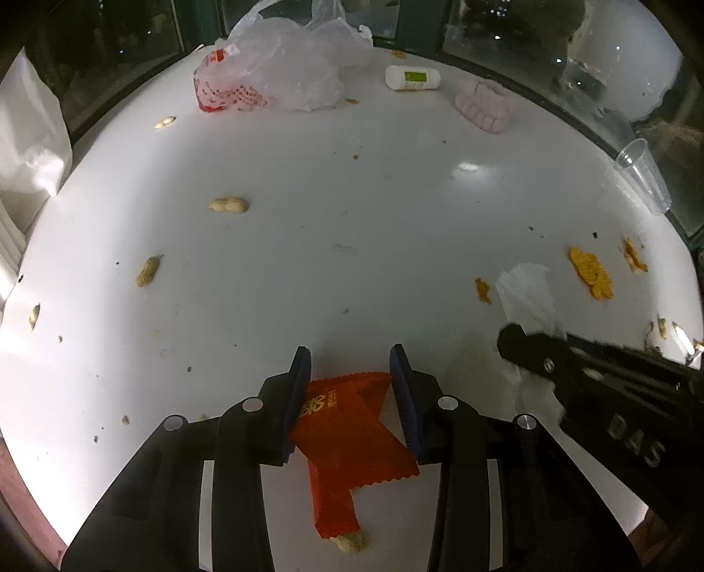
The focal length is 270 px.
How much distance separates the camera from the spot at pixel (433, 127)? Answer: 22.3 cm.
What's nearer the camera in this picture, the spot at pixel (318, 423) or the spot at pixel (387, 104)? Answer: The spot at pixel (318, 423).
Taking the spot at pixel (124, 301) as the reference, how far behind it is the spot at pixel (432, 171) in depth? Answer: 5.6 cm.
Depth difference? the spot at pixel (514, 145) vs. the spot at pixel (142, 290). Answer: 8.5 cm.
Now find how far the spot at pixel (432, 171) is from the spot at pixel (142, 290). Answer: 23.0 cm.
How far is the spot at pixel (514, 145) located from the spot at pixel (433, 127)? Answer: 9.9 cm.
